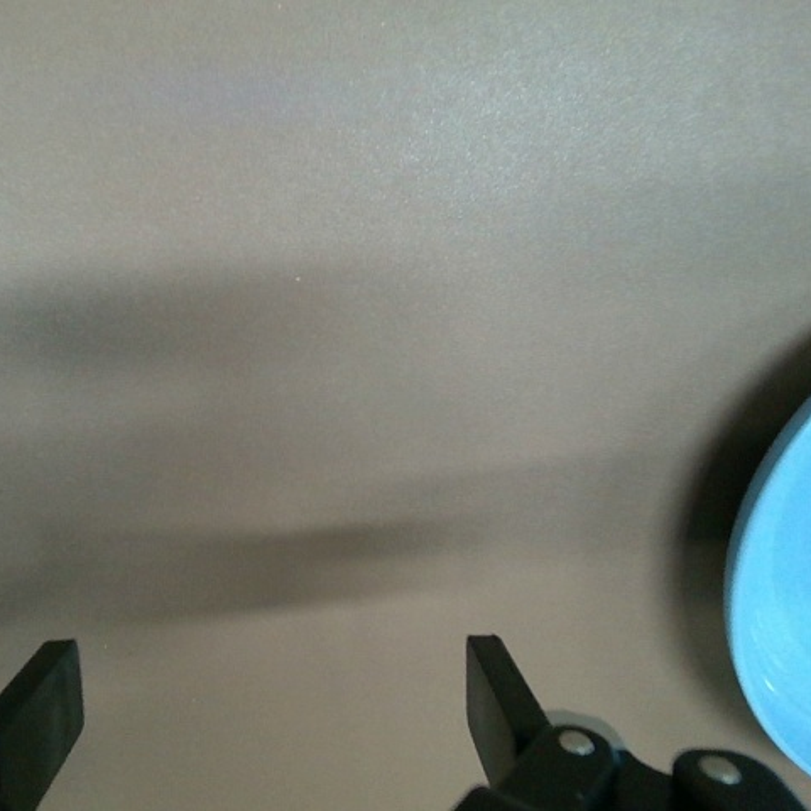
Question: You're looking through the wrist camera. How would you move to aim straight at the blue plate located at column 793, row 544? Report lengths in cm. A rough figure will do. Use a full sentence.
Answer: Depth aside, aligning with the blue plate located at column 793, row 544 needs a move of 17 centimeters to the right and 1 centimeter up.

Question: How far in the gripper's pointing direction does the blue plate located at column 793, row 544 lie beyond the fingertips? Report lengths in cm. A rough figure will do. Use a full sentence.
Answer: The approach depth from the fingertips to the blue plate located at column 793, row 544 is about 5 centimeters.

